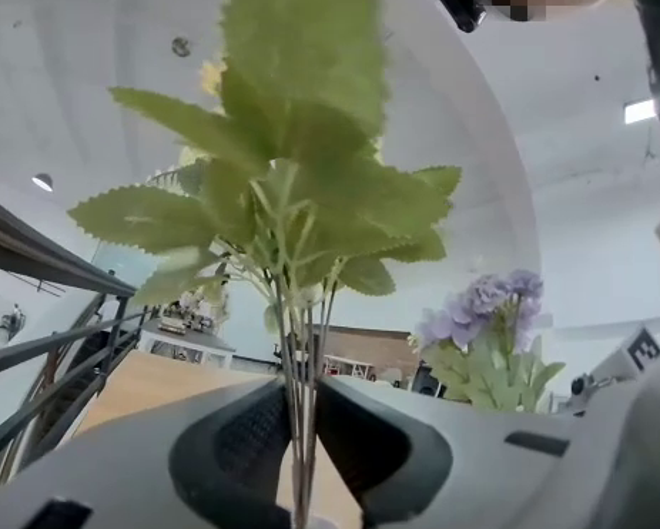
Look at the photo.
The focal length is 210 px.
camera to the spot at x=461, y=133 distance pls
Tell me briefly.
2.18 m or so.
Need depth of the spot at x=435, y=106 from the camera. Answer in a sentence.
The spot at x=435, y=106 sits about 1.99 m away.
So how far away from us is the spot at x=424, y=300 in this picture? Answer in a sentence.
That's 3.75 m.
